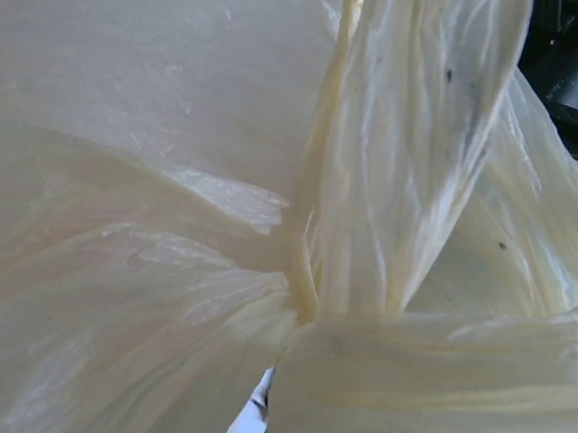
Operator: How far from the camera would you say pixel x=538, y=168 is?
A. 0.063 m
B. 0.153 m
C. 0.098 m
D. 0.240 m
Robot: C
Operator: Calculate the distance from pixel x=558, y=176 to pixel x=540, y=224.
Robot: 0.011 m
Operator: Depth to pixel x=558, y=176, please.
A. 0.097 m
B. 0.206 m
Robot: A
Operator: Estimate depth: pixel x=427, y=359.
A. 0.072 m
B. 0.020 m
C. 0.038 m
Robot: A
